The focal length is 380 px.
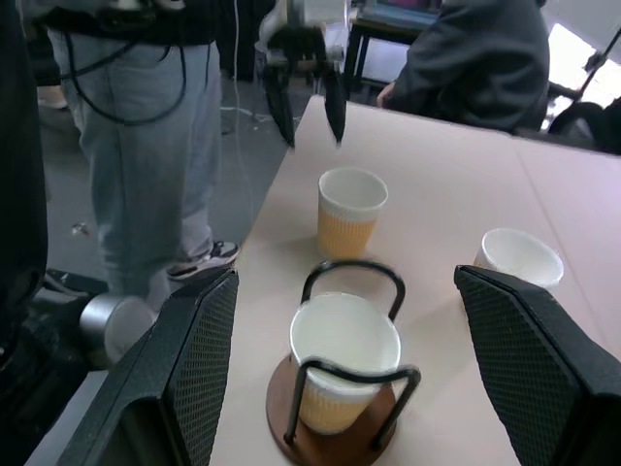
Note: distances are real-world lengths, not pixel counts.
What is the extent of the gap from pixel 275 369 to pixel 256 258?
0.14 meters

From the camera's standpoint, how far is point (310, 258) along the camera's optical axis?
42.9 centimetres

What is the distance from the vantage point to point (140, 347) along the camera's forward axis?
0.07 meters

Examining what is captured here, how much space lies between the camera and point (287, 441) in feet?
0.89

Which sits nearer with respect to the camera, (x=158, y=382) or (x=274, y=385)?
(x=158, y=382)

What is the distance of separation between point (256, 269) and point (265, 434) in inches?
6.58

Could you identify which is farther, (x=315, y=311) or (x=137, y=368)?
(x=315, y=311)

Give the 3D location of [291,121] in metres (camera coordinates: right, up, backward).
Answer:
(-0.013, 0.106, -0.365)

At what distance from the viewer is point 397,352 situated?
0.24m

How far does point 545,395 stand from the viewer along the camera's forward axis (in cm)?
6.6

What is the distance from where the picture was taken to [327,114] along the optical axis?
378 mm

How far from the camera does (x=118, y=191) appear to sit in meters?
0.73

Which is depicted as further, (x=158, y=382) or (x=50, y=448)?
(x=50, y=448)

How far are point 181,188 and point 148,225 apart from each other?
104mm

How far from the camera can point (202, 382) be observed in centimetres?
7.2

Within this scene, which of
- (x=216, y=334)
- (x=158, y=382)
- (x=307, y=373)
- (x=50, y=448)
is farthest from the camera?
(x=50, y=448)

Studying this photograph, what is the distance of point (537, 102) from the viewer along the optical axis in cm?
109.8

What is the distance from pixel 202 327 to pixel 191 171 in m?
0.83

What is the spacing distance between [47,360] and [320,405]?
0.891ft

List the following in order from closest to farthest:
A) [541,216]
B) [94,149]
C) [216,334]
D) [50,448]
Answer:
[216,334], [50,448], [541,216], [94,149]

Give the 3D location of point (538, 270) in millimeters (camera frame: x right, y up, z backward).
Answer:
(219, -35, -357)

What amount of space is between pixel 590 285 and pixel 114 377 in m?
0.54

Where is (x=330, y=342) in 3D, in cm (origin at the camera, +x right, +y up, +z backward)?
(1.6, -7.1, -25.0)
